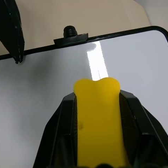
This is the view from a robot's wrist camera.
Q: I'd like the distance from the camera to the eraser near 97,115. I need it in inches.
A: 3.3 in.
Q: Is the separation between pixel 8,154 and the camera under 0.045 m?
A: No.
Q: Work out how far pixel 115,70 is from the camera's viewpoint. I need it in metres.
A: 0.116 m.
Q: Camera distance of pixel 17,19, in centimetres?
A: 10.6 cm.
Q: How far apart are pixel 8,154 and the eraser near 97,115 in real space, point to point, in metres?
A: 0.075 m.
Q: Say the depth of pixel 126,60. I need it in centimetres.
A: 11.7 cm.
